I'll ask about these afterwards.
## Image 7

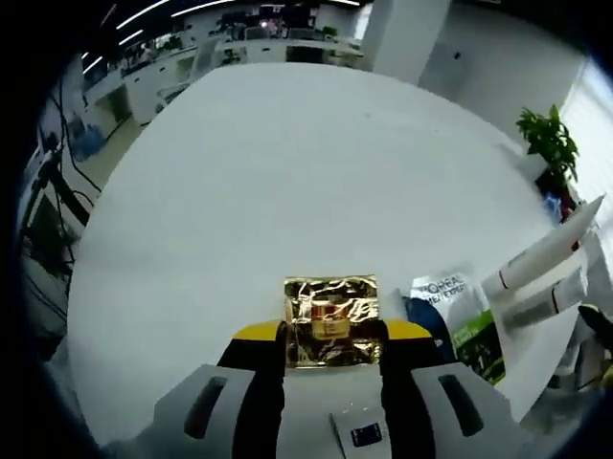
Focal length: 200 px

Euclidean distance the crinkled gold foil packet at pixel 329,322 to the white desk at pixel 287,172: 0.170 m
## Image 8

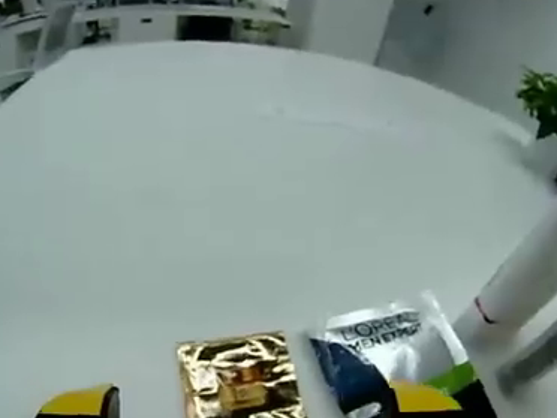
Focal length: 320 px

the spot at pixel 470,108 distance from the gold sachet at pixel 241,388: 1.291 m
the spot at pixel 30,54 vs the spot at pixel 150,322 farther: the spot at pixel 30,54
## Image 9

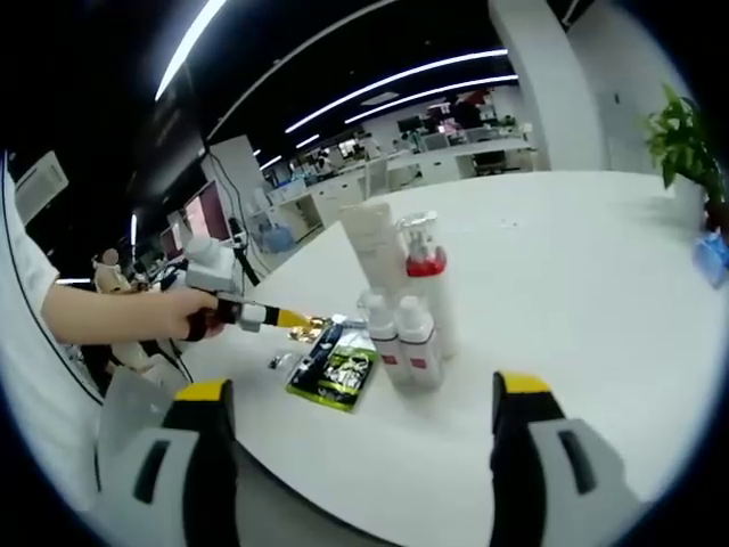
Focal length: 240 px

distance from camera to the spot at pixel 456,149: 2.497 m
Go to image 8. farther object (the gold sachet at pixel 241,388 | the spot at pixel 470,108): the spot at pixel 470,108
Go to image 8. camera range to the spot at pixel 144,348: 0.153 m
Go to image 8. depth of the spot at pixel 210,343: 0.165 m
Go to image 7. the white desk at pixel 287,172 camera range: 0.223 m
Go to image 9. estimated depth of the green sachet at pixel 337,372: 0.296 m
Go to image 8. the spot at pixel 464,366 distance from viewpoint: 0.178 m
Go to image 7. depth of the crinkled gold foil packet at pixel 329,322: 0.121 m
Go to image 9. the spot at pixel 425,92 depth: 4.002 m
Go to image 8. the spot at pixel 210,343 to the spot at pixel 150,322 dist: 0.038 m
